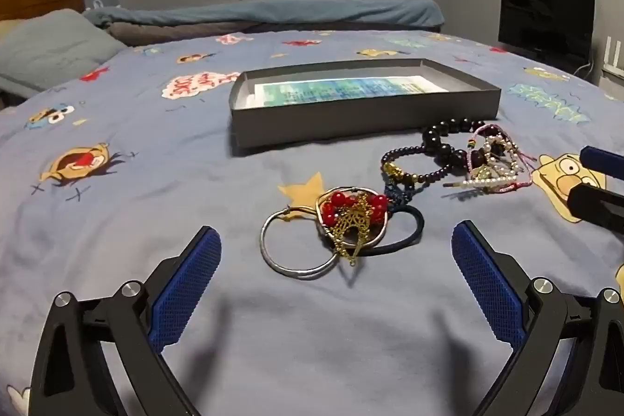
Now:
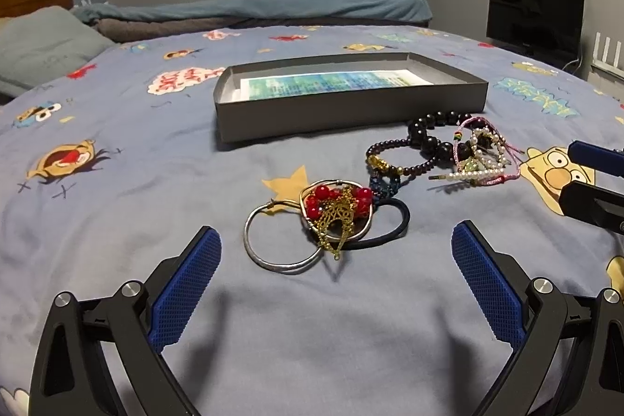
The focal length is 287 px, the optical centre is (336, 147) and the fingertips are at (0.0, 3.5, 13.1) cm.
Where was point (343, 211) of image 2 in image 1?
[359, 218]
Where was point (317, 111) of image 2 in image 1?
[332, 118]
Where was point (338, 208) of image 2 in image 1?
[353, 214]
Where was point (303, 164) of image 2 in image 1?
[318, 171]
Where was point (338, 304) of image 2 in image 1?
[353, 310]
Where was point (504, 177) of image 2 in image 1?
[516, 185]
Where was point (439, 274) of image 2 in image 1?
[452, 280]
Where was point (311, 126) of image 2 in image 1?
[326, 133]
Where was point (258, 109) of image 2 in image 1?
[273, 115]
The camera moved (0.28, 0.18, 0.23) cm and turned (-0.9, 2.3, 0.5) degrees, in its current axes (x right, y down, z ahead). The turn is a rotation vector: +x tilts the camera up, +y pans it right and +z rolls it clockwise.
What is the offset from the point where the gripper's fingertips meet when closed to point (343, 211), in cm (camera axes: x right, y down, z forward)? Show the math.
In image 1: (359, 218)
Lens distortion: small
Corrected for the turn = (359, 218) rotated by (0.9, -2.3, -0.5) degrees = (348, 213)
Disparity in x = 348 - 343 = 5 px, too small to triangulate
Depth by eye ~ 15.8 cm
Right of the camera = (x - centre x) * depth / focal length = (343 - 336) * 15.8 / 287 = 0.4 cm
Down from the camera = (y - centre y) * depth / focal length = (211 - 147) * 15.8 / 287 = 3.5 cm
Offset = (right, down, depth) - fingertips = (0.4, 3.5, 15.8) - (0.0, 3.5, 13.1) = (0.4, 0.0, 2.7) cm
Between the fingers? no
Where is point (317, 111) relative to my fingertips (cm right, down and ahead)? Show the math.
In image 1: (332, 118)
Lens distortion: small
Corrected for the turn = (332, 118) rotated by (0.9, -2.3, -0.5) degrees = (320, 113)
Disparity in x = 320 - 317 = 3 px, too small to triangulate
Depth by eye ~ 24.7 cm
Right of the camera = (x - centre x) * depth / focal length = (317 - 336) * 24.7 / 287 = -1.6 cm
Down from the camera = (y - centre y) * depth / focal length = (111 - 147) * 24.7 / 287 = -3.1 cm
Offset = (right, down, depth) - fingertips = (-1.6, -3.1, 24.7) - (0.0, 3.5, 13.1) = (-1.6, -6.6, 11.6) cm
Between the fingers? no
